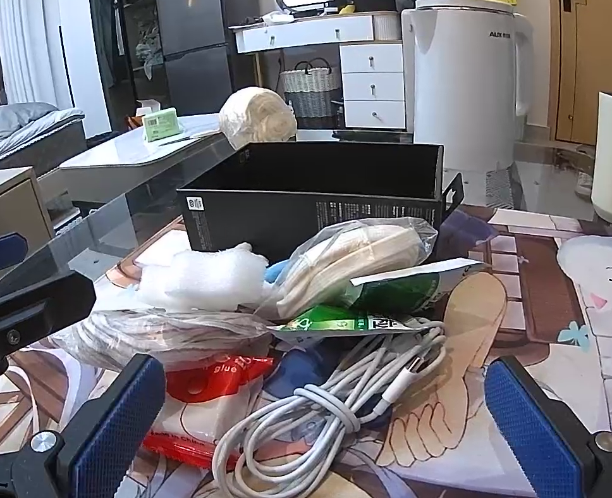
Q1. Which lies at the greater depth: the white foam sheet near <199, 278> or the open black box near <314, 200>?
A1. open black box

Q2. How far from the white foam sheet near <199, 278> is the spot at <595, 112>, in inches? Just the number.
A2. 103

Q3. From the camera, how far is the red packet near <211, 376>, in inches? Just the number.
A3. 7

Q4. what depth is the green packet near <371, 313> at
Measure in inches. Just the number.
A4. 7

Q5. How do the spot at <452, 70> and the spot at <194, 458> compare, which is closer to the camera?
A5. spot at <194, 458>

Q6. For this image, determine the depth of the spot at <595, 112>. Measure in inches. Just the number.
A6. 72

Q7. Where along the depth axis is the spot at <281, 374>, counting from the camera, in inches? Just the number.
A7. 8

